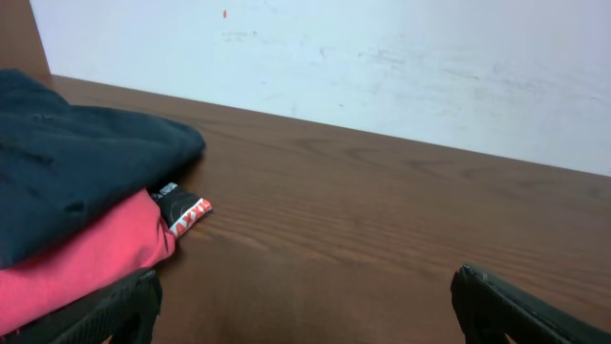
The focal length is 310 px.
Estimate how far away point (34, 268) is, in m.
0.209
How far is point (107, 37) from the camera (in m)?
0.565
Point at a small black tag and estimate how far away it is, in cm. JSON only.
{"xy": [183, 207], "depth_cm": 32.1}
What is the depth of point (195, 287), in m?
0.271
